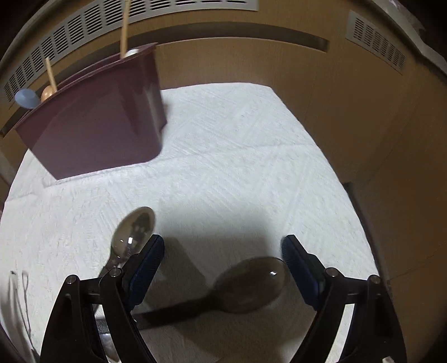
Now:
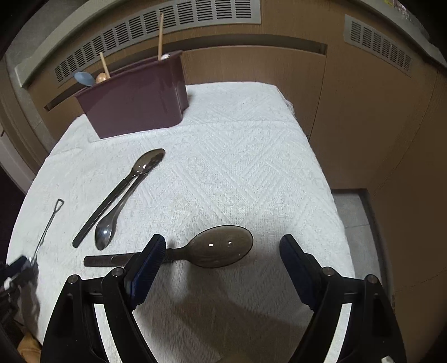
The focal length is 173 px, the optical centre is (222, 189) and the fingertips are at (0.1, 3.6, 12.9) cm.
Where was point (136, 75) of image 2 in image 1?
[94, 84]
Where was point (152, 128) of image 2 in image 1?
[120, 163]
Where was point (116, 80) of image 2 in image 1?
[66, 94]
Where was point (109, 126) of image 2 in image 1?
[63, 162]
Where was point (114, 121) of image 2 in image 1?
[69, 155]
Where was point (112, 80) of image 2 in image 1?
[60, 95]
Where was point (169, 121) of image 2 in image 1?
[144, 151]
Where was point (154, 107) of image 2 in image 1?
[121, 129]
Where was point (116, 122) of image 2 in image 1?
[72, 155]
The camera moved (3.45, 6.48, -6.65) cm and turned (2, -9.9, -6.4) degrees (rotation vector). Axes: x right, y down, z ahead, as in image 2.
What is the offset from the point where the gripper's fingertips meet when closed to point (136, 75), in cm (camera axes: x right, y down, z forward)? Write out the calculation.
In image 1: (94, 84)
Lens distortion: too large to triangulate
Depth by eye ≈ 16.7 cm
Right of the camera ≈ -11.2 cm
Down from the camera ≈ -14.8 cm
Offset = (right, down, depth) − fingertips = (-11.2, -14.8, 16.7) − (0.1, 3.6, 12.9) = (-11.3, -18.4, 3.8) cm
Would closing now pinch that exact spot? no
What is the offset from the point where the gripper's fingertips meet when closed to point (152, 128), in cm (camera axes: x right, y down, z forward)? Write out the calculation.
In image 1: (120, 163)
Lens distortion: too large to triangulate
Depth by eye ≈ 24.1 cm
Right of the camera ≈ -11.0 cm
Down from the camera ≈ -9.6 cm
Offset = (right, down, depth) − fingertips = (-11.0, -9.6, 24.1) − (0.1, 3.6, 12.9) = (-11.1, -13.2, 11.2) cm
Would closing now pinch that exact spot? no
